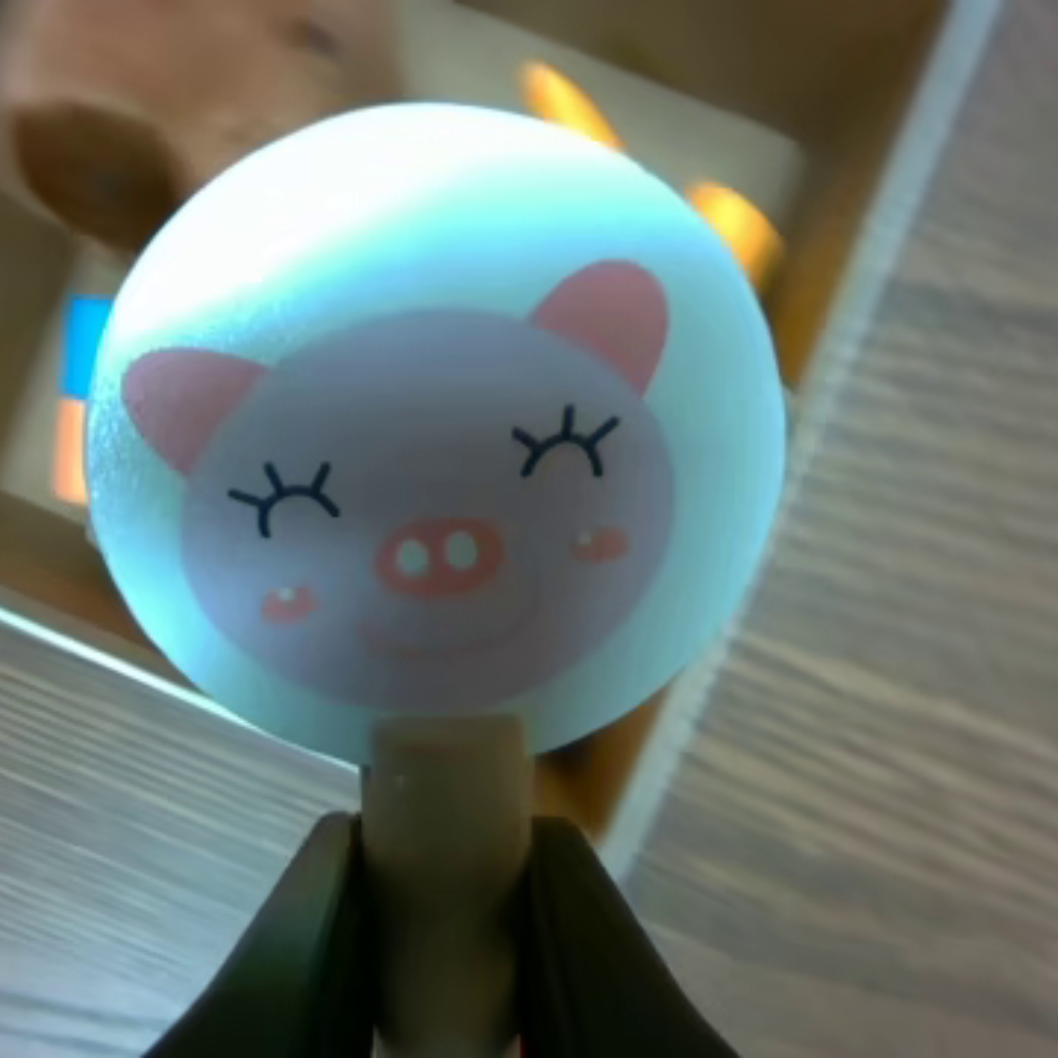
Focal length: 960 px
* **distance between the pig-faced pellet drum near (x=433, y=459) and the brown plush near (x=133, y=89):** 131 millimetres
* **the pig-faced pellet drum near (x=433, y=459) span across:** 58 millimetres
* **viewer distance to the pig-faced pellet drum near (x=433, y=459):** 75 millimetres
